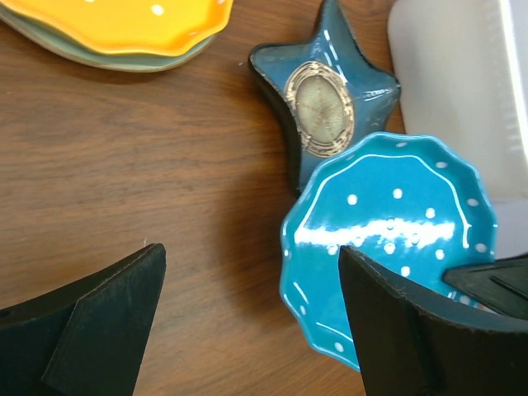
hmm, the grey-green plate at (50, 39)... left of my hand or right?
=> Left.
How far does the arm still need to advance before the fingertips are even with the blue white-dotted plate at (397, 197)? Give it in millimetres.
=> 100 mm.
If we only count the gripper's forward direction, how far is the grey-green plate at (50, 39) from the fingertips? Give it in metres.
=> 0.129 m.
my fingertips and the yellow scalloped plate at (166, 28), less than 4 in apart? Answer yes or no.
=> No.
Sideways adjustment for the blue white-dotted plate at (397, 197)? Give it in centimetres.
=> Right: 11.6 cm.
